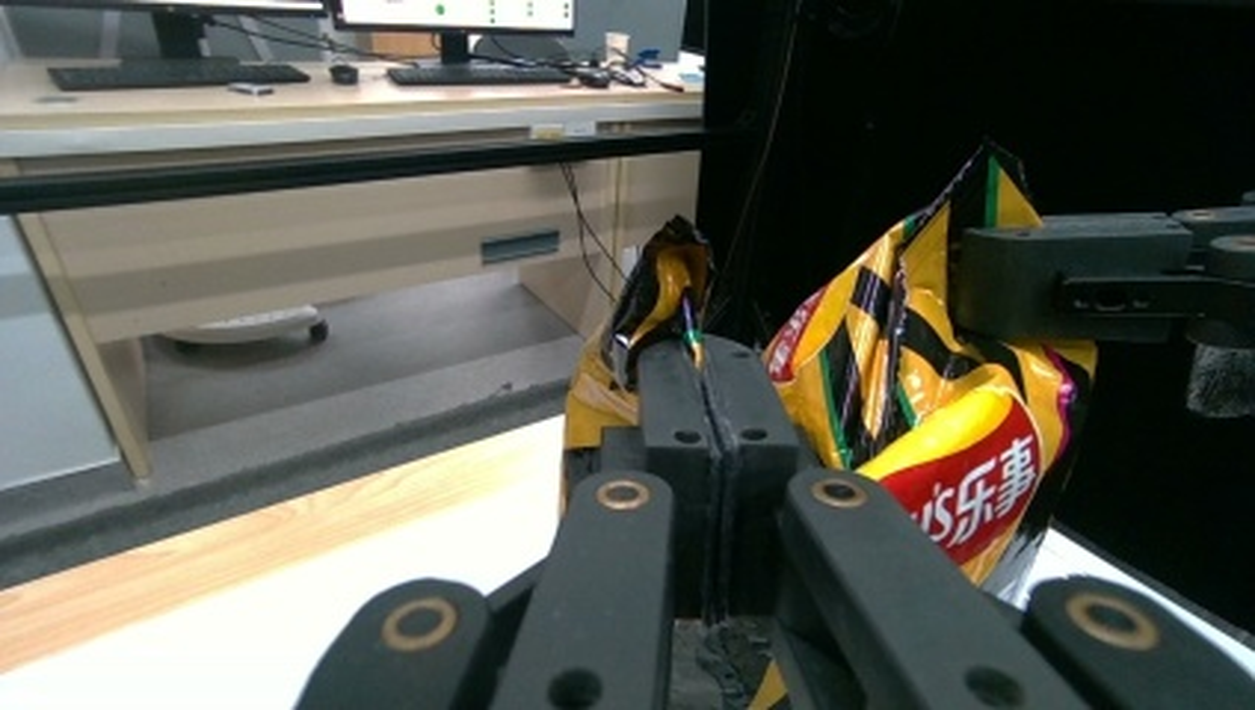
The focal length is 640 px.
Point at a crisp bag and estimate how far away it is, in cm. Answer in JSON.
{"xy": [990, 421], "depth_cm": 9.7}
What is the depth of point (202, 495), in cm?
131.7
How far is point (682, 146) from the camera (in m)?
1.368
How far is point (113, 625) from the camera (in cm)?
40.9
